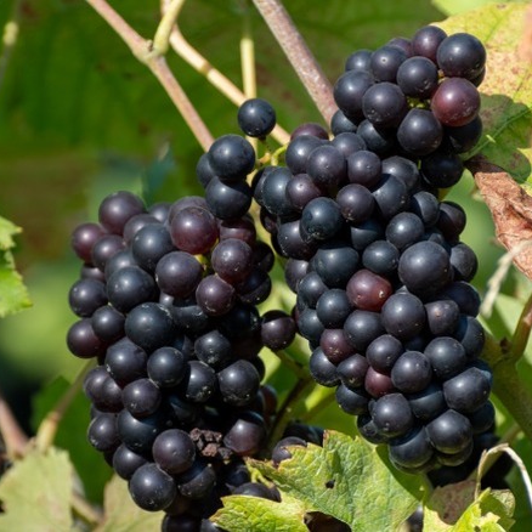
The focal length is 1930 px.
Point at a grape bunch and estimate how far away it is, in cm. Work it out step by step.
Pixel: (391, 249)
Opposite edges: (380, 49), (402, 468)
Apparent span = √((402 - 380)² + (468 - 49)²) = 420 px
True span ≈ 12.6 cm
Distance from the camera = focal length · true span / apparent span = 1930 · 12.6 / 420 = 57.9 cm
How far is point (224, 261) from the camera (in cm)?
59.8
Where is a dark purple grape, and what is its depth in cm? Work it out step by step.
Pixel: (424, 269)
Opposite edges: (412, 245), (436, 292)
Apparent span = √((436 - 412)² + (292 - 245)²) = 53 px
True span ≈ 1.5 cm
Distance from the camera = focal length · true span / apparent span = 1930 · 1.5 / 53 = 54.6 cm
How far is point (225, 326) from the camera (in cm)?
61.0
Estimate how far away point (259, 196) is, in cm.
60.2
